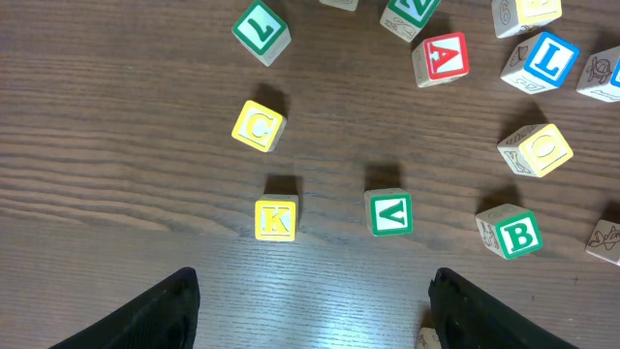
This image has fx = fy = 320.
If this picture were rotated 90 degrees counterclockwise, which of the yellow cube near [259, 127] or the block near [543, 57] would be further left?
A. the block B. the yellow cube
A
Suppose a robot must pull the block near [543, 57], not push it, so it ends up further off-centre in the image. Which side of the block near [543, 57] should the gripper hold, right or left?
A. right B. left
A
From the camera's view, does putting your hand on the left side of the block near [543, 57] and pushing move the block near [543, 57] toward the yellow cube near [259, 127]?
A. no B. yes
A
